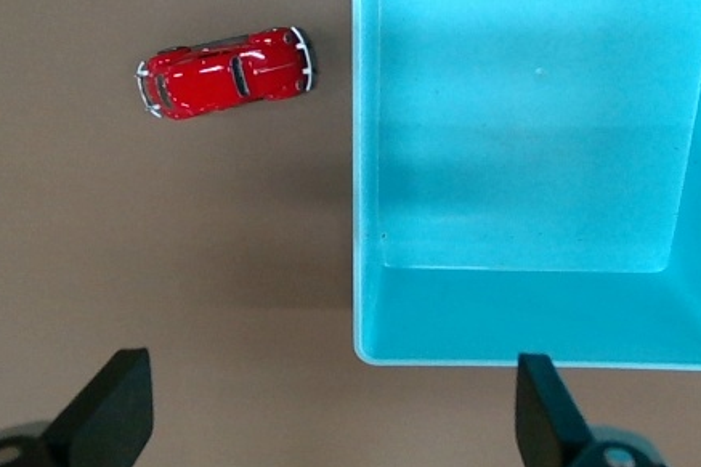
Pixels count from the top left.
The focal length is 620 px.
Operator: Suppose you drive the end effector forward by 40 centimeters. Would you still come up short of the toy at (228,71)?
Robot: nope
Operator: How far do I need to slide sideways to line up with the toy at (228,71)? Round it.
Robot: 8 centimeters to the left
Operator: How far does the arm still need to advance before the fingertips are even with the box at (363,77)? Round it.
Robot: ~18 centimeters
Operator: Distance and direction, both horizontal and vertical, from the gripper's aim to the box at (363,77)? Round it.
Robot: 0 centimeters to the right and 7 centimeters up
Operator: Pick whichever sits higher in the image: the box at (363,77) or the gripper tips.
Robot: the box at (363,77)
